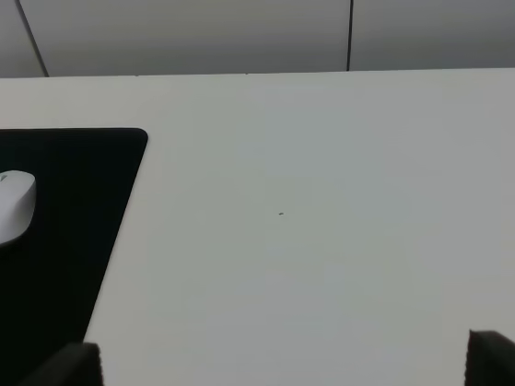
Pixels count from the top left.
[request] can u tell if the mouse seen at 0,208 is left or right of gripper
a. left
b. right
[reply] a. left
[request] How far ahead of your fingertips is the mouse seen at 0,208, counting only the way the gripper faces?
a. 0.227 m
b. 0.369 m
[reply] b. 0.369 m
